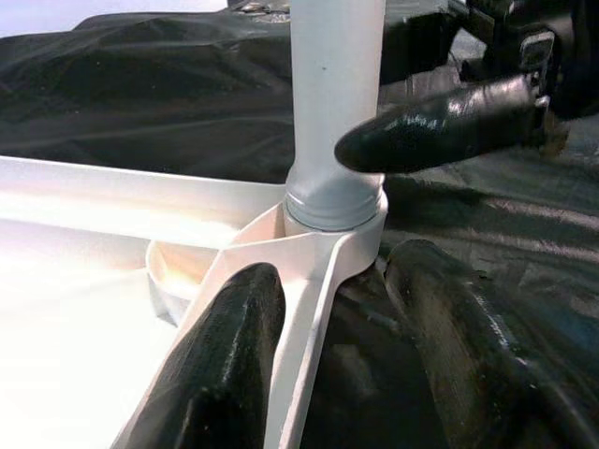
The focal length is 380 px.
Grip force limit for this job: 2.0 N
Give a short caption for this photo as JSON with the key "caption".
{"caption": "Black robot fingers near a white post set in the corner of a white plastic piece"}
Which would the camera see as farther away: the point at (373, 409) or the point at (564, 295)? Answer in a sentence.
Given the point at (373, 409) and the point at (564, 295), the farther one from the lens is the point at (564, 295).
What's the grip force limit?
The grip force limit is 2.0 N.
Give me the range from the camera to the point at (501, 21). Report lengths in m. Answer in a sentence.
The depth of the point at (501, 21) is 0.153 metres.
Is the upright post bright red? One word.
No
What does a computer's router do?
A router passes data between networks, such as a home network and the internet.
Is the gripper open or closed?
The gripper is open, with its fingers spread apart.
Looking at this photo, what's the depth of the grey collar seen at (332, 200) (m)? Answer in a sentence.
The camera is separated from the grey collar seen at (332, 200) by 0.172 metres.
